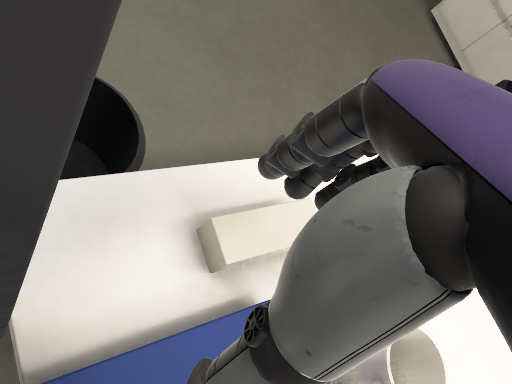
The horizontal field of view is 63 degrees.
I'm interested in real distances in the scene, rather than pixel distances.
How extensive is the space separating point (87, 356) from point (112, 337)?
24 mm

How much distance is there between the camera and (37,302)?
0.348 metres

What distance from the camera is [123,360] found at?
0.332m

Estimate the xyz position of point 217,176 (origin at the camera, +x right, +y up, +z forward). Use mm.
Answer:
(-45, 18, 491)

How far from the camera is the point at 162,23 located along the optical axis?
1.569m

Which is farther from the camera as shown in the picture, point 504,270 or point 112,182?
point 112,182

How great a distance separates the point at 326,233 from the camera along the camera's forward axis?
137 mm

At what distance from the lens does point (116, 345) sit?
36.6 cm

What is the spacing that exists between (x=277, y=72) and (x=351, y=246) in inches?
69.11

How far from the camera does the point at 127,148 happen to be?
108.6 cm

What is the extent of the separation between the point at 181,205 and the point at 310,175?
0.552 ft

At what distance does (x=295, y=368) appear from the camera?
155mm

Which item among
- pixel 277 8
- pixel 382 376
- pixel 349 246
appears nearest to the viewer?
pixel 349 246

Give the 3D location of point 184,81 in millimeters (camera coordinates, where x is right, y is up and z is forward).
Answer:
(-259, 400, 1515)

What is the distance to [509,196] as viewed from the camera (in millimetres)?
100

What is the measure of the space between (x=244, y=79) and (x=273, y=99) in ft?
0.473

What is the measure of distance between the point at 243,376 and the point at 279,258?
31.8 cm

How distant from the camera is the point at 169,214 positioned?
44.0 cm

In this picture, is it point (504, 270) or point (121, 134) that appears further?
point (121, 134)

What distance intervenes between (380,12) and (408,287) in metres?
2.716

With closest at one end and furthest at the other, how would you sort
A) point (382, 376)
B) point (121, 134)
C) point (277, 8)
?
point (382, 376) → point (121, 134) → point (277, 8)

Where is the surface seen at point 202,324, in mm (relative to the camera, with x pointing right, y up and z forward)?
(-48, -120, 378)

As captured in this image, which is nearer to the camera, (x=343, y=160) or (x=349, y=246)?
(x=349, y=246)
